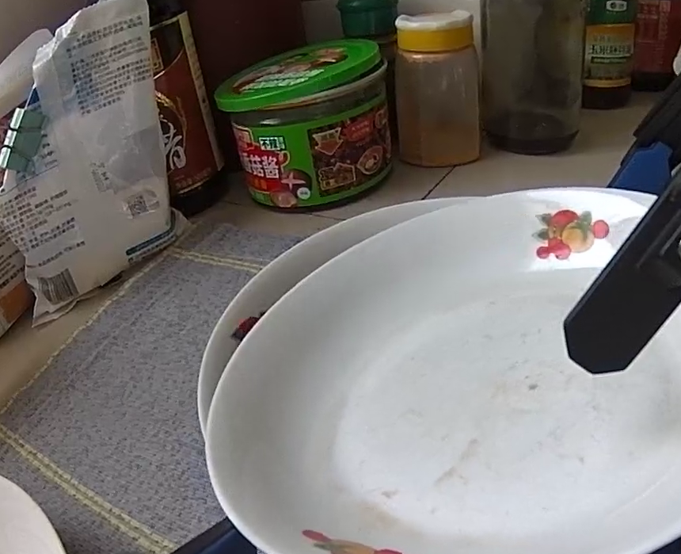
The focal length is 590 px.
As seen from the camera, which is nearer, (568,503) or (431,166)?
(568,503)

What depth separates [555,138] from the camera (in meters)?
0.367

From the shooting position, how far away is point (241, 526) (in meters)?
0.121

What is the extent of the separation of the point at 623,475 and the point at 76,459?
210mm

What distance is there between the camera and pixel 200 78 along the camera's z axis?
355 millimetres

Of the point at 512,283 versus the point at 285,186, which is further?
the point at 285,186

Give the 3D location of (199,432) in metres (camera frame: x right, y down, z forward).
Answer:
(-0.057, 0.059, 0.225)

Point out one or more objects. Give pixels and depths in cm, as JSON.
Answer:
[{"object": "clipped bag", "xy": [80, 166], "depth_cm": 30.1}, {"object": "grey mat", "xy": [119, 388], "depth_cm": 25.6}, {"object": "spice jar", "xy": [437, 85], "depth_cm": 35.0}, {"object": "green-lidded jar", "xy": [309, 125], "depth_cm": 32.0}]

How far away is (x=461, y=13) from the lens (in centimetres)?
34.1

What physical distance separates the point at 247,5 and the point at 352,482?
1.101ft

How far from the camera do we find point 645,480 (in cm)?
12.8

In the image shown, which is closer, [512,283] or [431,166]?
[512,283]

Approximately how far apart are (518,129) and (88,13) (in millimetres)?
274

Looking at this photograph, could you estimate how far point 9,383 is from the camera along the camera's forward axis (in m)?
0.279

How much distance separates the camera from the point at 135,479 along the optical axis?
0.692ft

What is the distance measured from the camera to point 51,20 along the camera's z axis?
1.166 feet

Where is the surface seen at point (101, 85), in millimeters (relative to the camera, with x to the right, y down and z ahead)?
(-134, -109, 297)

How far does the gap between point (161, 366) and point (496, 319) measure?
0.153 metres
